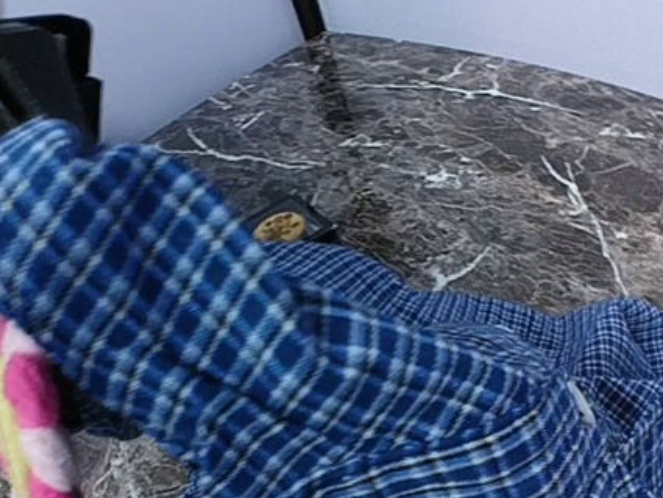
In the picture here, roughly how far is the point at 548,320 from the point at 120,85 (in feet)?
1.903

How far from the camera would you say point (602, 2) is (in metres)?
0.464

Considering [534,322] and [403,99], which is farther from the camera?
[403,99]

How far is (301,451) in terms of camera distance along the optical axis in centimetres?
8.1

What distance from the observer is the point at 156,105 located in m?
0.678

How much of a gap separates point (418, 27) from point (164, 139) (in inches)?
14.44

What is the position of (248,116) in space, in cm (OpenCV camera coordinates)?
(-9.8, -16.1, 62.7)

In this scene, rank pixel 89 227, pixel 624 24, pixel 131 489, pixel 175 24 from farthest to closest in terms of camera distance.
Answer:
1. pixel 175 24
2. pixel 624 24
3. pixel 131 489
4. pixel 89 227

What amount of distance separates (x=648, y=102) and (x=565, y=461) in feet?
1.662

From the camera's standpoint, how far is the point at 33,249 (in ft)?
0.214

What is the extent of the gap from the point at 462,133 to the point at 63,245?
18.29 inches

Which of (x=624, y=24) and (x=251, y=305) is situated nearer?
(x=251, y=305)

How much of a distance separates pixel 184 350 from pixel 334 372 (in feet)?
0.074

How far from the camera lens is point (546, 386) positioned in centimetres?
8.9

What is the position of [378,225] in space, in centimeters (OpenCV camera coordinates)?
(3.7, -1.8, 41.9)

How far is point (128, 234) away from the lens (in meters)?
0.071

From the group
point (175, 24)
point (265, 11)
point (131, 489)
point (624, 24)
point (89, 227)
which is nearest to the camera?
point (89, 227)

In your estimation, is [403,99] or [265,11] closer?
[403,99]

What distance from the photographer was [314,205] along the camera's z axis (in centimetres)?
45.8

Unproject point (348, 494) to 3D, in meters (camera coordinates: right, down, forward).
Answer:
(0.003, 0.042, 0.085)

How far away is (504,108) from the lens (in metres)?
0.508

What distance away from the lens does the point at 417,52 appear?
0.657 metres

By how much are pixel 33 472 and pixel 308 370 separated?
6.0 cm
